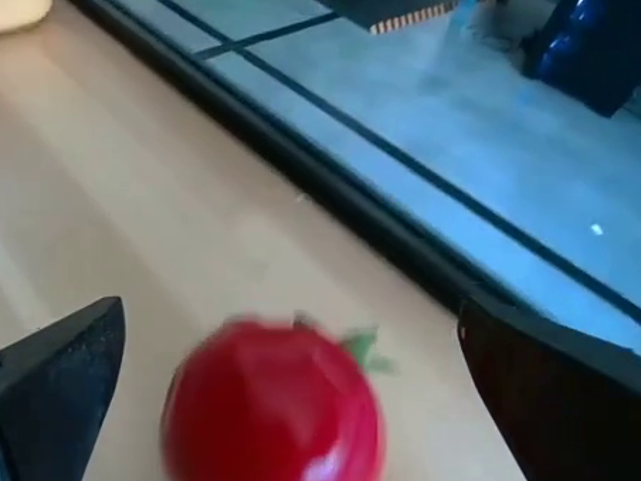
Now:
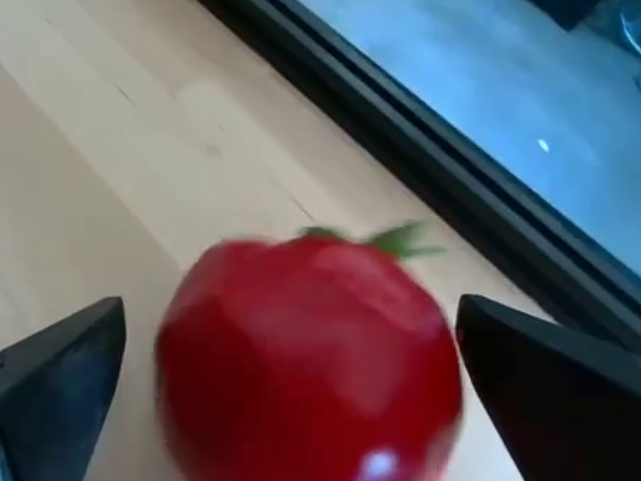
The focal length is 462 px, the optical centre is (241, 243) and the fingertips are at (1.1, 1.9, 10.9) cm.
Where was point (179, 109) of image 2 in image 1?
[235, 240]
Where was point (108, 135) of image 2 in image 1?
[176, 263]
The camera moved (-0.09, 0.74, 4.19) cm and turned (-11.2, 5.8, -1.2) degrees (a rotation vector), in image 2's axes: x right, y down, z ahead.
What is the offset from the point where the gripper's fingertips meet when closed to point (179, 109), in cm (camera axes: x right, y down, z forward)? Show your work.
Same point in image 1: (235, 240)
Lens distortion: small
Without the rotation = (235, 240) rotated by (11.2, -5.8, 1.2) degrees = (188, 147)
Disparity in y = 147 − 109 = 38 px
Pixels from centre = 147 − 243 = -96 px
Depth = (focal length × move down − pixels from centre × move ahead) / disparity = (462 × 0.74 − (-96) × 4.19) / 38 = (341.88 − (-402.24)) / 38 = 744.12 / 38 = 19.6 cm
Right of the camera = (x − centre x) × depth / focal length = (179 − 241) × 19.6 / 462 = -2.6 cm
Down from the camera = (y − centre y) × depth / focal length = (109 − 243) × 19.6 / 462 = -5.7 cm
From the fingertips = (right, down, depth) − fingertips = (-2.6, -5.7, 19.6) − (1.1, 1.9, 10.9) = (-3.7, -7.6, 8.7) cm
Between the fingers? no
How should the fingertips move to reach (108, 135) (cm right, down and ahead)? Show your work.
Same point in image 1: (176, 263)
Lens distortion: small
Without the rotation = (176, 263) rotated by (11.2, -5.8, 1.2) degrees = (127, 170)
Disparity in y = 170 − 135 = 35 px
Pixels from centre = 170 − 243 = -73 px
Depth = (focal length × move down − pixels from centre × move ahead) / disparity = (462 × 0.74 − (-73) × 4.19) / 35 = (341.88 − (-305.87)) / 35 = 647.75 / 35 = 18.5 cm
Right of the camera = (x − centre x) × depth / focal length = (108 − 241) × 18.5 / 462 = -5.3 cm
Down from the camera = (y − centre y) × depth / focal length = (135 − 243) × 18.5 / 462 = -4.3 cm
From the fingertips = (right, down, depth) − fingertips = (-5.3, -4.3, 18.5) − (1.1, 1.9, 10.9) = (-6.4, -6.2, 7.6) cm
Between the fingers? no
